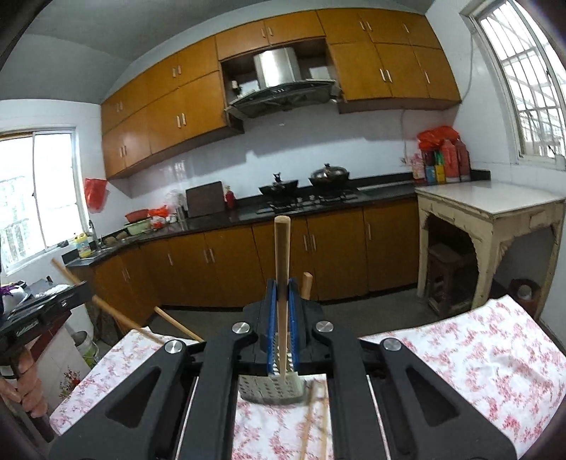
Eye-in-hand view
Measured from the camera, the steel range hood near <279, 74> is 143.0 centimeters away.
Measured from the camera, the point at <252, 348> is 7.2 centimeters away.
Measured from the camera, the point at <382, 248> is 142.7 centimeters away.
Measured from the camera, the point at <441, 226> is 125.5 centimeters away.
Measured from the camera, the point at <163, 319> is 171.4 centimeters away.
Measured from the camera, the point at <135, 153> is 172.3 centimeters away.
